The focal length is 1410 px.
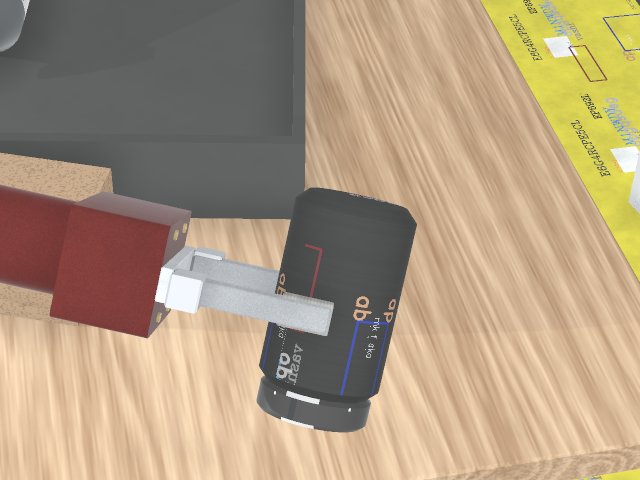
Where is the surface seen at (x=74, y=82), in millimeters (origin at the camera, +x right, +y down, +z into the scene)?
(-217, -139, 1245)

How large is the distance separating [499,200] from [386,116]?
0.465 ft

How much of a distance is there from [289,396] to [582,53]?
2.088 meters

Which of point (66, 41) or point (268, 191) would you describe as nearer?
point (268, 191)

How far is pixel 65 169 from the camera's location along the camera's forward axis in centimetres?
104.2

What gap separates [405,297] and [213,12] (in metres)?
0.417

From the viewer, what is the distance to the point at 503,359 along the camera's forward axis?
1006 millimetres

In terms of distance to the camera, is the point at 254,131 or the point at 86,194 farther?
the point at 254,131

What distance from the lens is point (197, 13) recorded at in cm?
133.3

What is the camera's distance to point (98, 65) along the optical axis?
1.265 metres

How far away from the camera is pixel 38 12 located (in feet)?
4.358

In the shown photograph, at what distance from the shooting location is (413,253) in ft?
3.573

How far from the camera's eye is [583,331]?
1.029 m

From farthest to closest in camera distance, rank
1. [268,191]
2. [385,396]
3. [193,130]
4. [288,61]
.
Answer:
[288,61]
[193,130]
[268,191]
[385,396]

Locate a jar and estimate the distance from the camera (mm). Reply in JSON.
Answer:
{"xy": [364, 293], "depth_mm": 682}

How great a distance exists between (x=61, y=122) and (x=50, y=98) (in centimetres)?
3.7

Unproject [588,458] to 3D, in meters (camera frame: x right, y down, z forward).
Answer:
(0.181, 0.147, 0.949)

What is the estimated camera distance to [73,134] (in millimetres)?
1070
